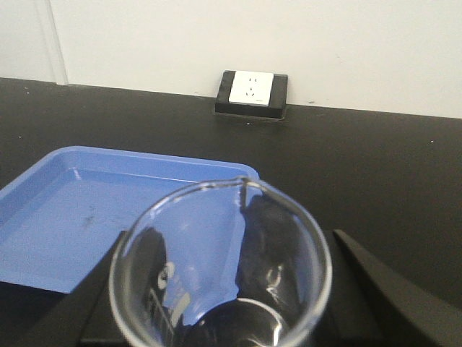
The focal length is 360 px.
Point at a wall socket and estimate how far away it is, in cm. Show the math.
Position in the image: (250, 90)
Endpoints: (231, 86), (271, 90)
Apparent size = √((271 − 231)² + (90 − 86)²) = 40 px
Physical size ≈ 8.7 cm
Distance = focal length × physical size ÷ apparent size = 360 × 8.7 ÷ 40 = 78.3 cm
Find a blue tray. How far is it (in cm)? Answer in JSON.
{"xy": [66, 209], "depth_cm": 48.8}
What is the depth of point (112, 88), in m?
0.912
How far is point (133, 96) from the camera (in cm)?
86.0
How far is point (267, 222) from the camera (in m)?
0.111
